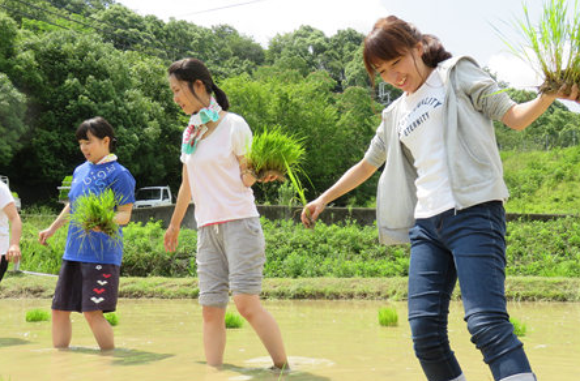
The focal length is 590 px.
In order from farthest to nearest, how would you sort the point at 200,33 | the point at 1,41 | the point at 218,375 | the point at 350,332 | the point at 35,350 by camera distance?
the point at 200,33 → the point at 1,41 → the point at 350,332 → the point at 35,350 → the point at 218,375

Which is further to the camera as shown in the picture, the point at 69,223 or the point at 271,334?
the point at 69,223

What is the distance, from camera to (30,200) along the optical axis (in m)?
31.9

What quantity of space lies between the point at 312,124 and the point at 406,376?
3189 cm

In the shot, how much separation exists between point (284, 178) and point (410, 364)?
4.54 feet

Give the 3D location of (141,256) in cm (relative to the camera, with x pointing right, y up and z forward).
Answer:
(-286, -128, 1146)

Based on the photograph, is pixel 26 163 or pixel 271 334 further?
pixel 26 163

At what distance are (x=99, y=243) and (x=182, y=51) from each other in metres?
48.9

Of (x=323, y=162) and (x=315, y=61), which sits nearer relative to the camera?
(x=323, y=162)

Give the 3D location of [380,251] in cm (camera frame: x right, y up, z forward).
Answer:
(174, -116, 1128)

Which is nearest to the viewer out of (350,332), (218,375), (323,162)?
(218,375)

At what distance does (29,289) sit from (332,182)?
27.8 meters

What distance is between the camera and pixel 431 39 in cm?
265

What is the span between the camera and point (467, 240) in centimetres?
227

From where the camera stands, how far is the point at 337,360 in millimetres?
3777

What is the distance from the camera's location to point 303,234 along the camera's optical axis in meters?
12.0

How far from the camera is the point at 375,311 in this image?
276 inches

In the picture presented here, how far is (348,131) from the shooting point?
36170mm

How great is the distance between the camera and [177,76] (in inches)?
142

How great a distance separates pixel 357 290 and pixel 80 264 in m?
4.86

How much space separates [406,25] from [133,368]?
2.43 meters

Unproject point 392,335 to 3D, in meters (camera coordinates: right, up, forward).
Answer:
(0.85, -1.21, 4.86)

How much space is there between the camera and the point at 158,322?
618 cm
